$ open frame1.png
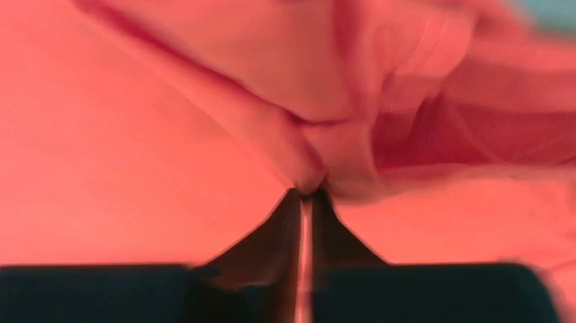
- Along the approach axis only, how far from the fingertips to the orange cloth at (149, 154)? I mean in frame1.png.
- Close to 1.3 inches.
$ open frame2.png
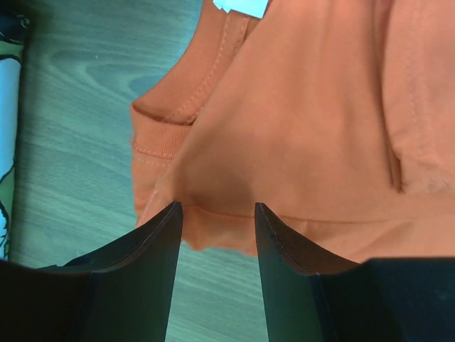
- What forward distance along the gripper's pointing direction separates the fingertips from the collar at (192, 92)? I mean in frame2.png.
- 2.1 inches or so.
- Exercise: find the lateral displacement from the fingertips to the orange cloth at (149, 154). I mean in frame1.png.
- 2.9 inches left, approximately.
